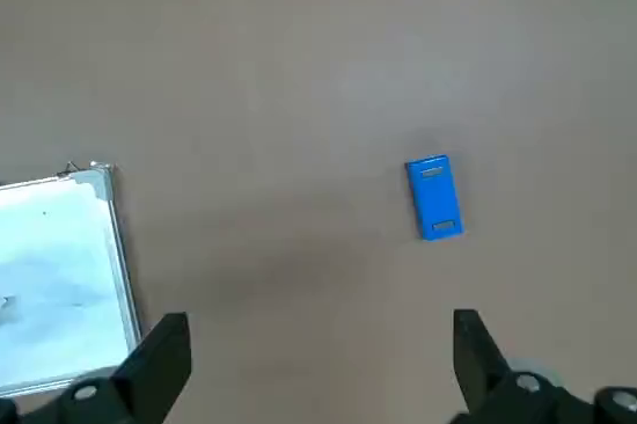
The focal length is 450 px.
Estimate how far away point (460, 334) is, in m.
0.13
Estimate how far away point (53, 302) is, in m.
0.62
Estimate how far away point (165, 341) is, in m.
0.12
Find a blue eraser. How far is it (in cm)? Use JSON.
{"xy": [434, 197], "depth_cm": 59.8}
